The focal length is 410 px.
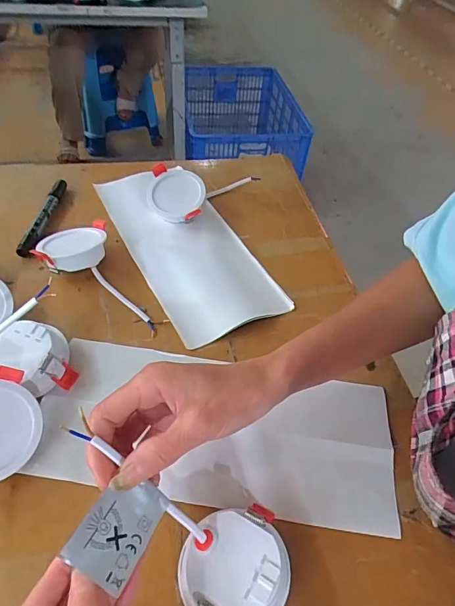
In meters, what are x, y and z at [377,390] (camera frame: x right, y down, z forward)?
(0.137, 0.080, 0.374)

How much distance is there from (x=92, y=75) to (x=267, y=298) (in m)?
1.99

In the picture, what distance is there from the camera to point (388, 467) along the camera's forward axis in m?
0.33

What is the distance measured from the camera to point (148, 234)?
0.51 meters

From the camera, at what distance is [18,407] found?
30.7cm

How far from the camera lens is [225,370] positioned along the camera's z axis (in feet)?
0.91

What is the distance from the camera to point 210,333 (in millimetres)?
406

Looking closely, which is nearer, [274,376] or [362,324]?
[274,376]

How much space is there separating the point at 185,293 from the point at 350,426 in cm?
21.1

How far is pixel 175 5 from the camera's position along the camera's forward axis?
1171mm

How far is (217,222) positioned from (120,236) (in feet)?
0.41

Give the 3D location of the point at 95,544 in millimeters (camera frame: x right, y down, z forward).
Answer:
(-72, 132, 223)

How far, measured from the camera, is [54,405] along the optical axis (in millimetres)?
345

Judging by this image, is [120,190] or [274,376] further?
[120,190]

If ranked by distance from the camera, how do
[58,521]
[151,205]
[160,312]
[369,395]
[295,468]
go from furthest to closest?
[151,205] → [160,312] → [369,395] → [295,468] → [58,521]

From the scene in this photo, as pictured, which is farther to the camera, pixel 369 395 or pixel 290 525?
pixel 369 395

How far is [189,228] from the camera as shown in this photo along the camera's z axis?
0.52 meters

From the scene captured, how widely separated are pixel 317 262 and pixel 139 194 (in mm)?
247

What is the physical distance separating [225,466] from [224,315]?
14.9cm

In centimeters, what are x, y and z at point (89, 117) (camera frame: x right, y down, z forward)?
(-70.6, -94.9, 209.1)

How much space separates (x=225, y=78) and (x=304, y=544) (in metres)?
2.21

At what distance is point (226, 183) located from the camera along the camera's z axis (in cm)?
58.9

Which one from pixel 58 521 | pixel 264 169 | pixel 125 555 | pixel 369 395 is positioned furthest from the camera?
pixel 264 169
